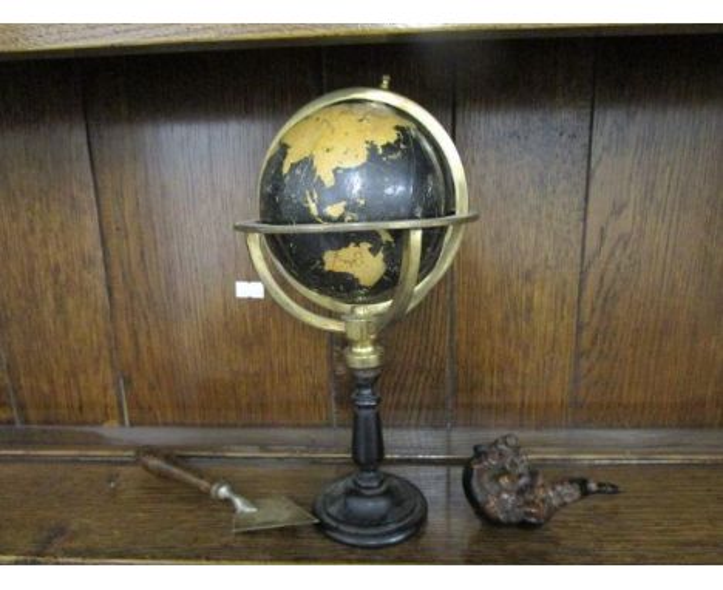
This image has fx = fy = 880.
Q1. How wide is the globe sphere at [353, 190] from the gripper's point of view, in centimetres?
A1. 15.2

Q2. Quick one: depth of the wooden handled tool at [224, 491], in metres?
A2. 0.798

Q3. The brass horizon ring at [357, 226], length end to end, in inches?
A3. 7.0

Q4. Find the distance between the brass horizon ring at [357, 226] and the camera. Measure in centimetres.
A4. 63.4

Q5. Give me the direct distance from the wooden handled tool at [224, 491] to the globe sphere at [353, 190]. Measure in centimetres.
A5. 31.6

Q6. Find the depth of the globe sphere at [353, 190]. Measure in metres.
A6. 0.653

